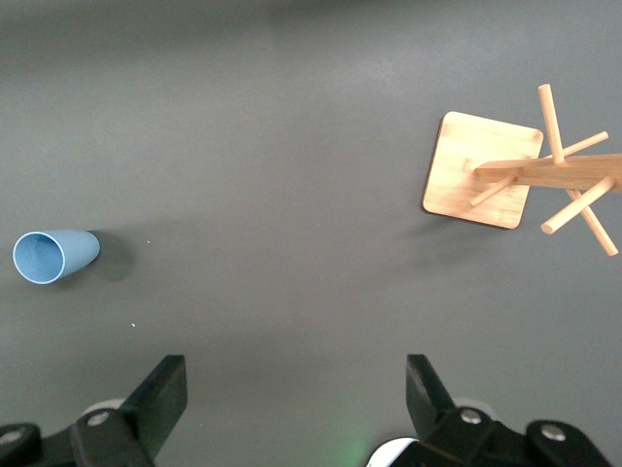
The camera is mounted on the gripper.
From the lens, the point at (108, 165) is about 0.630 meters away.
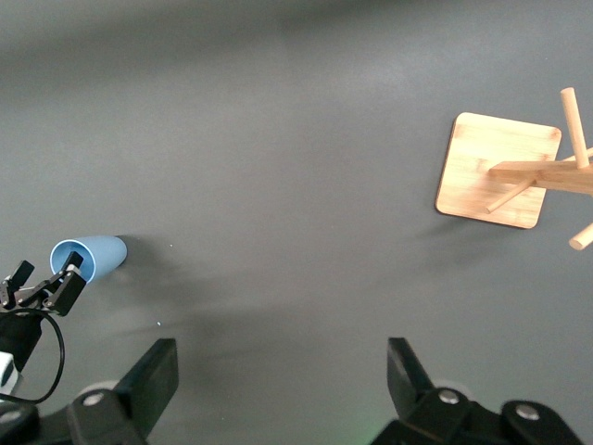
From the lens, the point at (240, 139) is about 0.611 meters away.
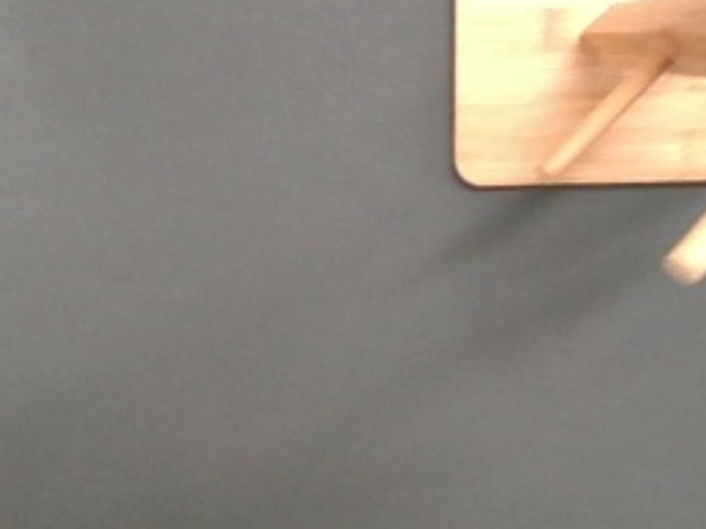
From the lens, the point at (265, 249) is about 0.603 meters away.
